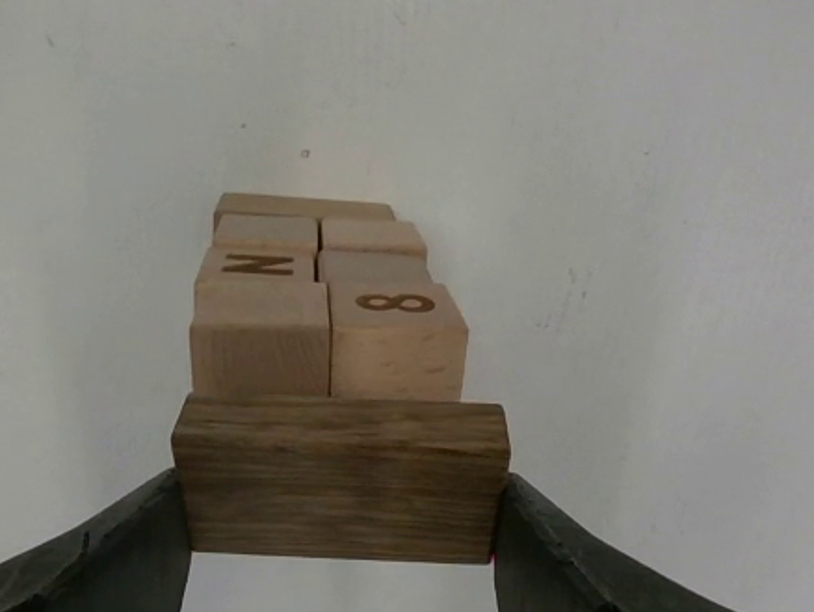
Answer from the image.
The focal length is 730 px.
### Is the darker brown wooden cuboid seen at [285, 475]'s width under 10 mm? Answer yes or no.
No.

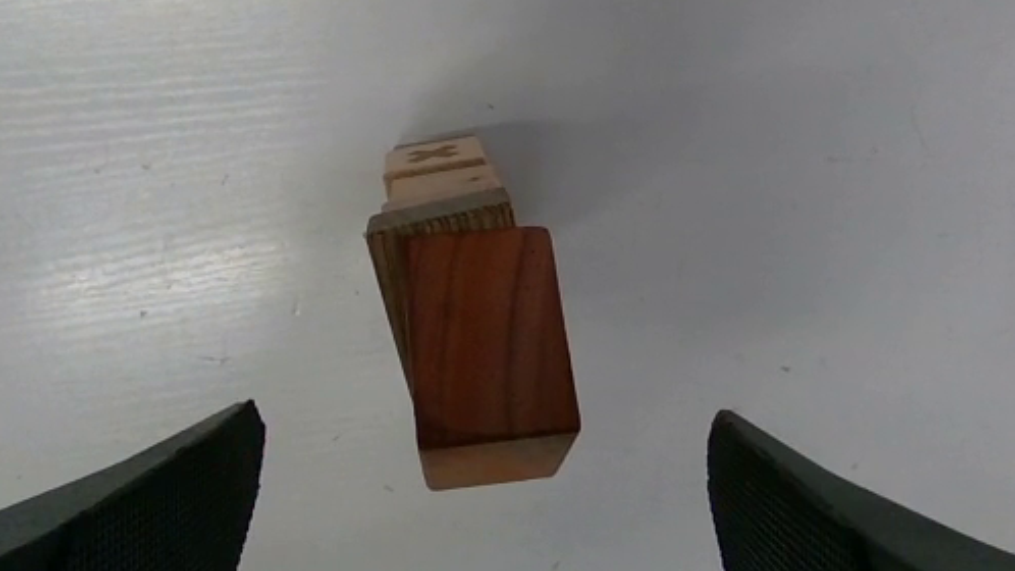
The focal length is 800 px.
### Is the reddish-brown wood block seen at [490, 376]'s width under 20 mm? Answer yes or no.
No.

